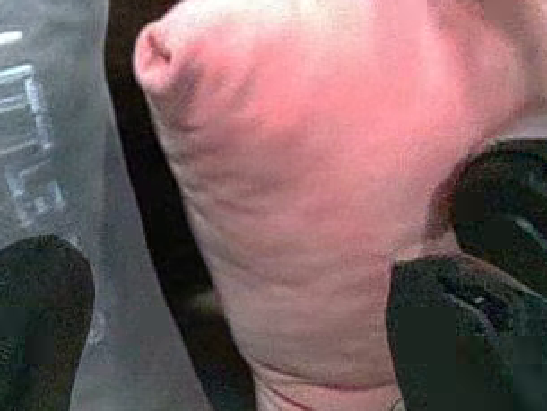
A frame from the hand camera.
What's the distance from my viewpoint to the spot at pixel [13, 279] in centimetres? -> Approx. 8.2 cm
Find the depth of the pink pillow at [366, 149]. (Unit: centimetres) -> Approx. 36.0 cm
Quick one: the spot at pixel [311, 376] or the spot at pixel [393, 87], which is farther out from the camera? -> The spot at pixel [311, 376]
